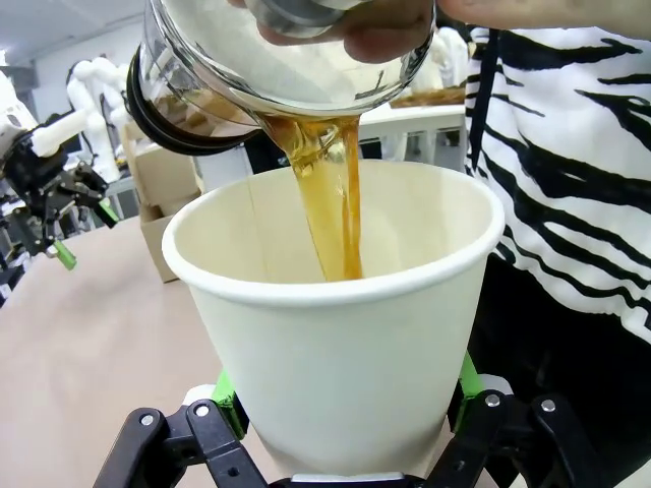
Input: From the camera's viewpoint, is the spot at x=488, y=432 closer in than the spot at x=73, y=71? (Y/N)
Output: Y.
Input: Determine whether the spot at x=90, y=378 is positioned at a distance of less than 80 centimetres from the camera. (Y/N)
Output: Y.
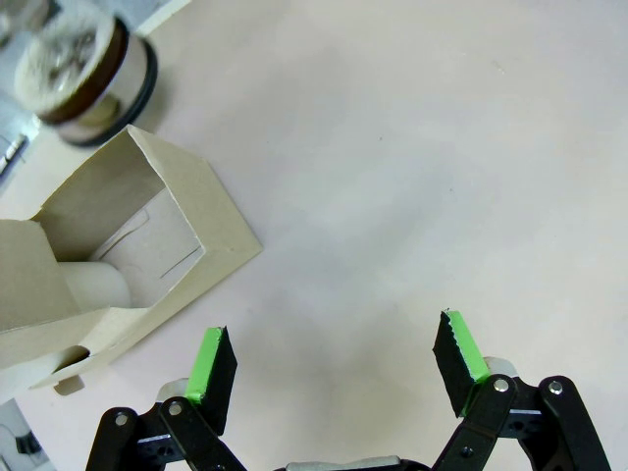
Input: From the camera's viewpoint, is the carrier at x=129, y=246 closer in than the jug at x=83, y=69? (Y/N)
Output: N.
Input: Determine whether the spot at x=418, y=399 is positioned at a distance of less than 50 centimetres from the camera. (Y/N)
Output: Y.
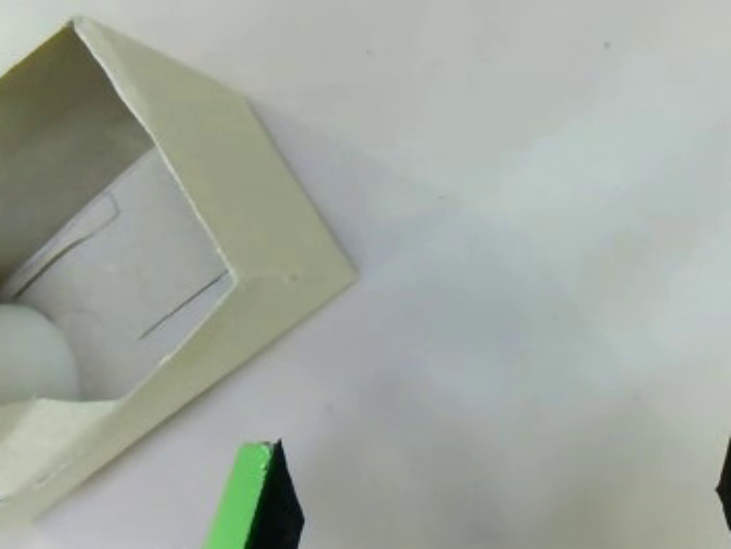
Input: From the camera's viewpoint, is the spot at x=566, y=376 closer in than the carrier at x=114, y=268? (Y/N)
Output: Y.
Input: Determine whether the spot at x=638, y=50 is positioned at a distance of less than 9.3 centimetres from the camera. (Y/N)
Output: N.
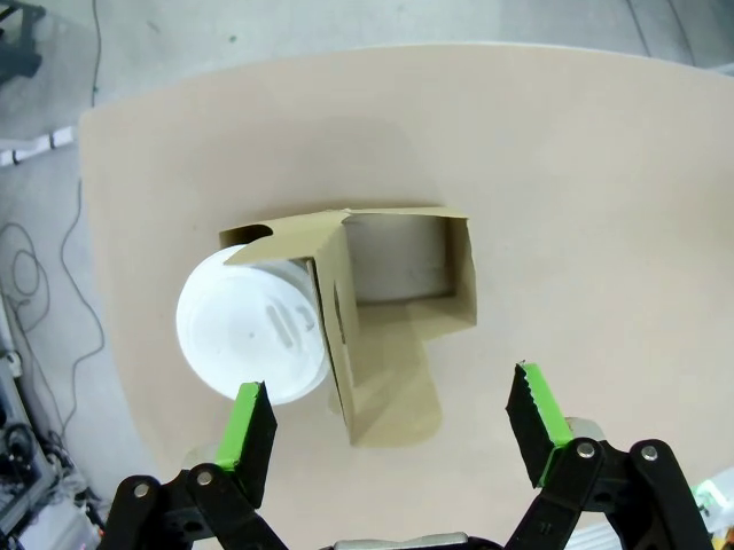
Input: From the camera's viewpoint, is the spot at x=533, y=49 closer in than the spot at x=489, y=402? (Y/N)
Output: Y.
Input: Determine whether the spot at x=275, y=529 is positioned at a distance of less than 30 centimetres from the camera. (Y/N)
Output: N.
